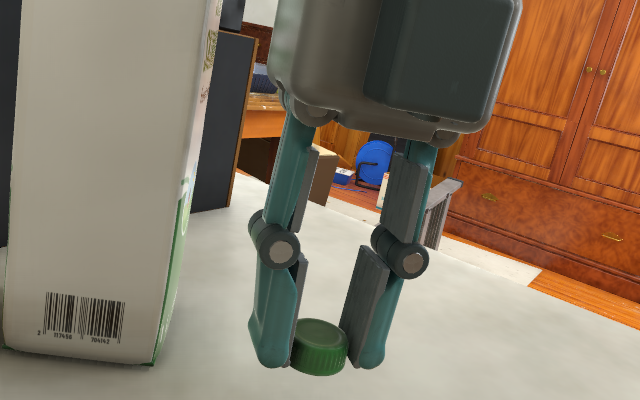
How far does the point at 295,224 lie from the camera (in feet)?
0.625

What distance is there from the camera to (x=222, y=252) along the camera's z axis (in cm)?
39.5

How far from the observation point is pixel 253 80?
1.770m

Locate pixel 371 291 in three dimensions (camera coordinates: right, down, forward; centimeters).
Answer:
(2.0, 3.5, 21.1)

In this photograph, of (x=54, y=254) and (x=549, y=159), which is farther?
(x=549, y=159)

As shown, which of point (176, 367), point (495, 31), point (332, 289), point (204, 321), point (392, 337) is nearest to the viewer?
point (495, 31)

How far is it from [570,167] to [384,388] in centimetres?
320.7

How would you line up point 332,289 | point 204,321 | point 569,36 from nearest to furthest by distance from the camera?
point 204,321 < point 332,289 < point 569,36

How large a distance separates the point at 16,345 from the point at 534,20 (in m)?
3.423

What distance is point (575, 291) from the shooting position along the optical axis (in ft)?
9.760

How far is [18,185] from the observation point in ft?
0.719

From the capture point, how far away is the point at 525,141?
327.6 cm

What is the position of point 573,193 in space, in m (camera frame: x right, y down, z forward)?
(1.444, -0.037, 3.132)

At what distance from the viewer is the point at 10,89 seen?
305 millimetres

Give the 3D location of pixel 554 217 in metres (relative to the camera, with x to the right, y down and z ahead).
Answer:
(1.371, 0.102, 3.215)

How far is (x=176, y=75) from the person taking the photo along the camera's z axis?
8.40 inches

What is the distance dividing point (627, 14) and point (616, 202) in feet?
3.287

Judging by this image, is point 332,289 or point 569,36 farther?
point 569,36

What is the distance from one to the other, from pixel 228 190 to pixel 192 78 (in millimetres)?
280

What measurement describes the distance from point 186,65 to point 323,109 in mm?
67

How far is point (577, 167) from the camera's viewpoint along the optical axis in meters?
3.131

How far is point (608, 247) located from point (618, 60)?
1.025m

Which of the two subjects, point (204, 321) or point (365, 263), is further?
point (204, 321)
